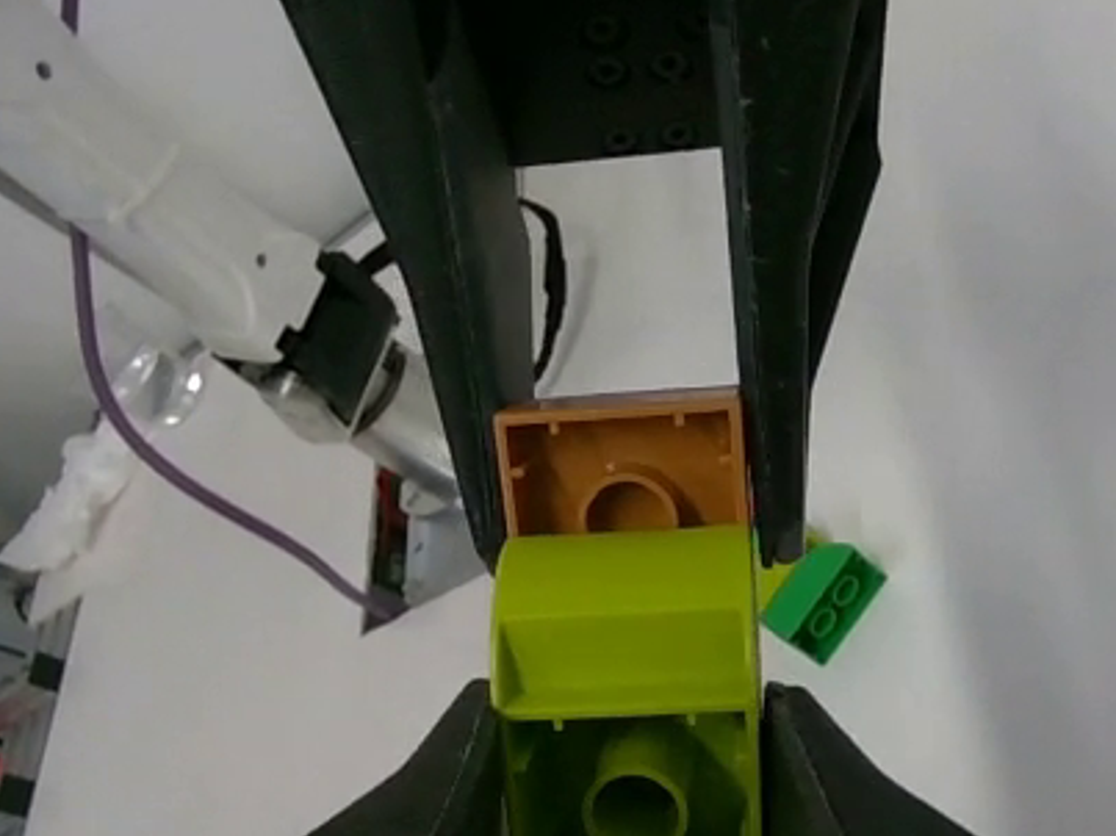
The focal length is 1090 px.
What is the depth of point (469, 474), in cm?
14.9
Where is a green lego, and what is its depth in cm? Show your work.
Pixel: (815, 610)
Opposite edges: (790, 644), (856, 552)
Size in pixels = √((856 - 790)² + (644 - 552)²) = 113 px
Physical size ≈ 4.7 cm
Depth = focal length × physical size / size in pixels = 1090 × 4.7 / 113 = 45.3 cm
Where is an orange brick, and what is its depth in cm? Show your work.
Pixel: (594, 460)
Opposite edges: (498, 469), (744, 455)
Size in pixels = √((744 - 498)² + (469 - 455)²) = 246 px
Physical size ≈ 3.2 cm
Depth = focal length × physical size / size in pixels = 1090 × 3.2 / 246 = 14.2 cm
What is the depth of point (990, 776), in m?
0.396
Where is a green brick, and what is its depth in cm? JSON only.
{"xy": [624, 632], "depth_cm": 12.7}
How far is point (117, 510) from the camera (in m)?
0.976
